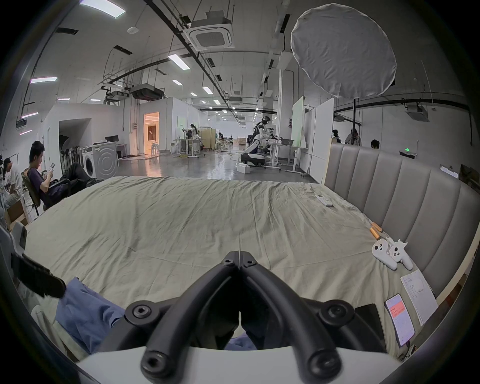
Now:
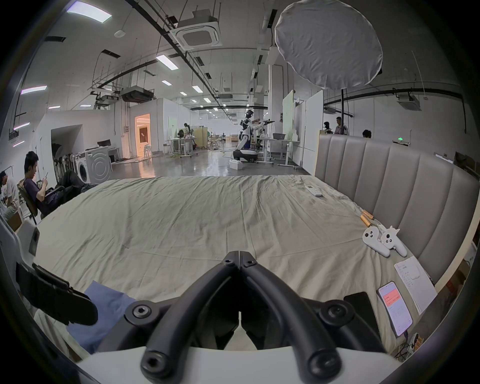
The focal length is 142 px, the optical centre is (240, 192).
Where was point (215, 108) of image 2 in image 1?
[224, 110]
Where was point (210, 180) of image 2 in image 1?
[220, 184]
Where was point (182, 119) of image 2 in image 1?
[191, 119]
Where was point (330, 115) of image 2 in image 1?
[339, 123]
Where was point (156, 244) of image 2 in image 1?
[165, 249]
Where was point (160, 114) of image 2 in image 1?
[169, 113]
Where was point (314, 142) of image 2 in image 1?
[324, 151]
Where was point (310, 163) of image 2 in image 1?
[317, 171]
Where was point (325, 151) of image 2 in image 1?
[336, 160]
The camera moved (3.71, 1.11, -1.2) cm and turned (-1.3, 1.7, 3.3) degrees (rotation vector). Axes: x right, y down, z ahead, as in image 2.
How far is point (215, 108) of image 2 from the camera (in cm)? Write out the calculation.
In image 1: (224, 110)
Lens distortion: too large to triangulate
Depth by eye: about 648.6 cm
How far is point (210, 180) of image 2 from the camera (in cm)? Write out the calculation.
In image 1: (220, 184)
Lens distortion: small
Without the rotation = (220, 184) rotated by (1.3, -1.7, -3.3) degrees = (215, 182)
Disparity in x = 215 - 210 = 5 px, too small to triangulate
Depth by eye: about 92.9 cm
